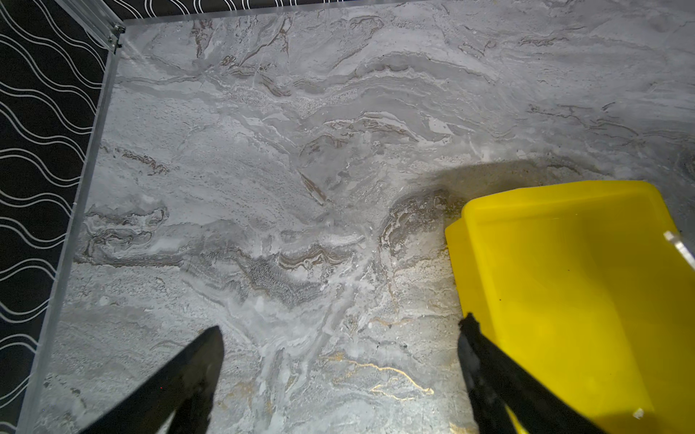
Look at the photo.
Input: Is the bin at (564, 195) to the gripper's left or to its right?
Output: right
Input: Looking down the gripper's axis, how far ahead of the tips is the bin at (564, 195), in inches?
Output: 5.6 in
